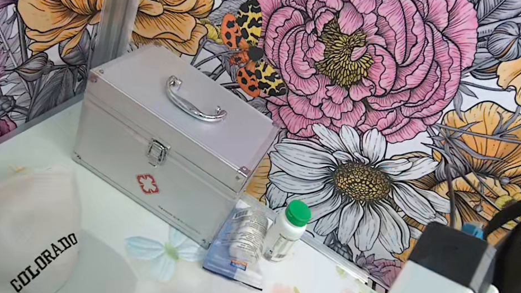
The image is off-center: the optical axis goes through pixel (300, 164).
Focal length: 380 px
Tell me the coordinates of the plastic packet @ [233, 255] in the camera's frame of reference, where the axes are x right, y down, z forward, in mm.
(-90, 144, 589)
